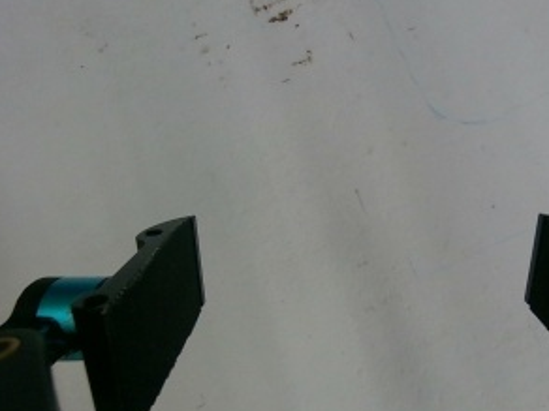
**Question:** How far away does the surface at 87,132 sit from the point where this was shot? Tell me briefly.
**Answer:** The surface at 87,132 has a depth from the camera of 27.9 cm.

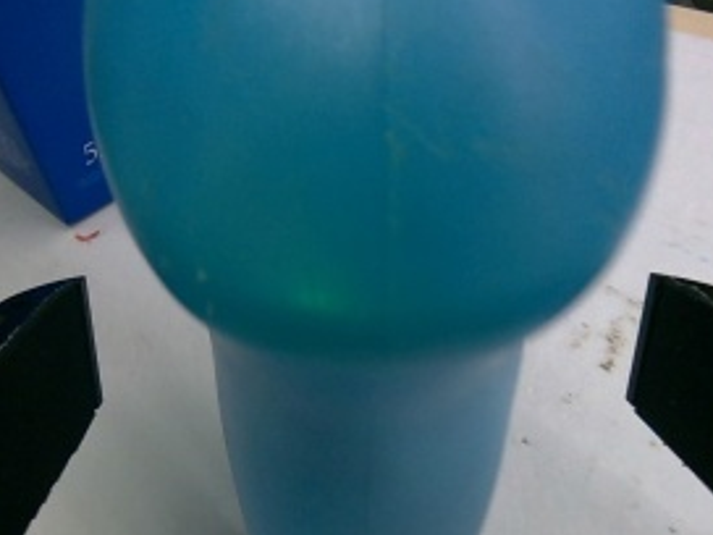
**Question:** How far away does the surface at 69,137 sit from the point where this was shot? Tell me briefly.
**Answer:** The surface at 69,137 has a depth from the camera of 22.9 cm.

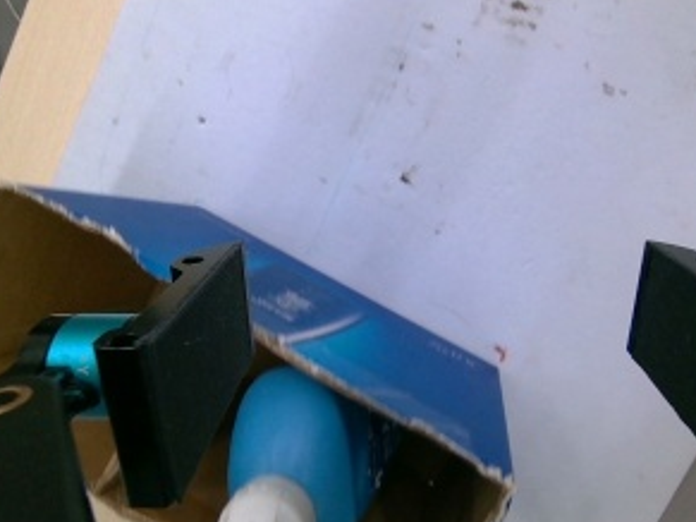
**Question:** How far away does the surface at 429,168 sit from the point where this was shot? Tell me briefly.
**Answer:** The surface at 429,168 has a depth from the camera of 35.1 cm.

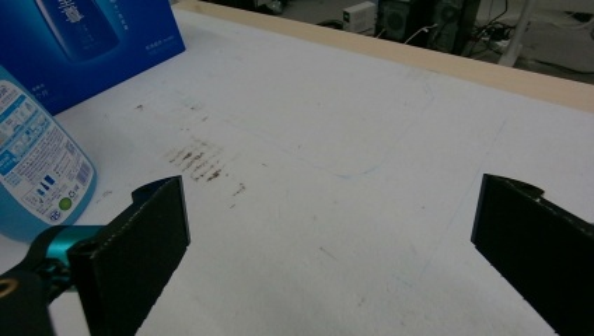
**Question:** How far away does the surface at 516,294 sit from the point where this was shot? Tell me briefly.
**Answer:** The surface at 516,294 has a depth from the camera of 18.4 cm.

